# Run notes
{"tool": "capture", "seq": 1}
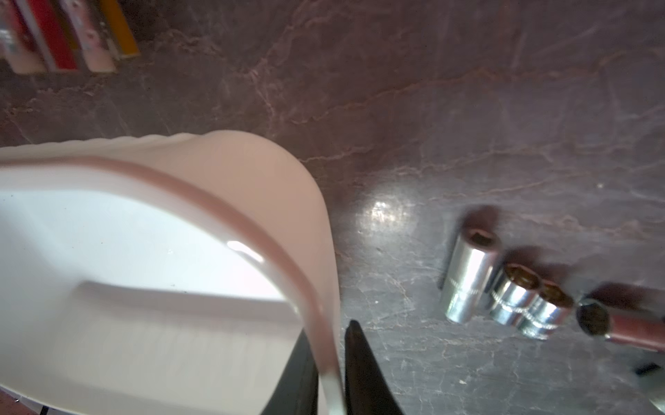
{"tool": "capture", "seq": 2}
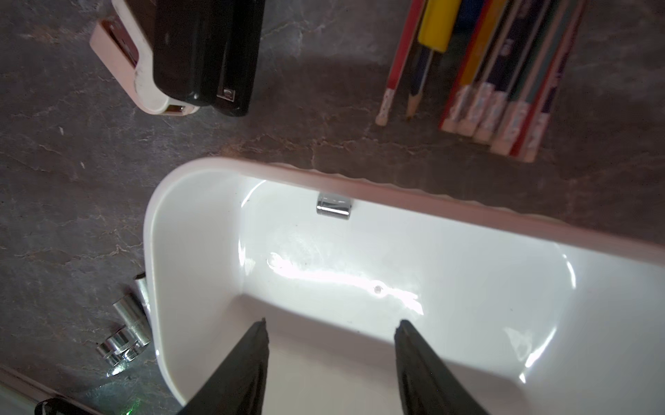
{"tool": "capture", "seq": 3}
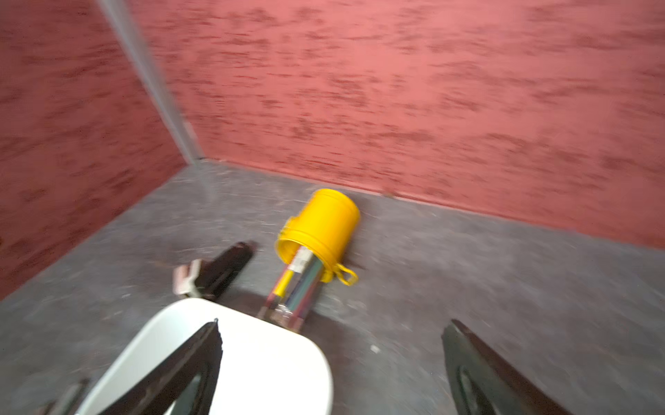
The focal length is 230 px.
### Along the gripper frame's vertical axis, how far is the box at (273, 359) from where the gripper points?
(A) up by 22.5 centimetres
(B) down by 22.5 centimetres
(B)

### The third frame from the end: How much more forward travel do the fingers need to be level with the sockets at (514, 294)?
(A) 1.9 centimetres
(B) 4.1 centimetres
(A)

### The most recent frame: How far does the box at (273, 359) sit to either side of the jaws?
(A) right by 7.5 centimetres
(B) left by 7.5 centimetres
(B)

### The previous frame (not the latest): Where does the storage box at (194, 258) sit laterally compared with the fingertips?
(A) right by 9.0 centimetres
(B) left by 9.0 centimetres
(B)

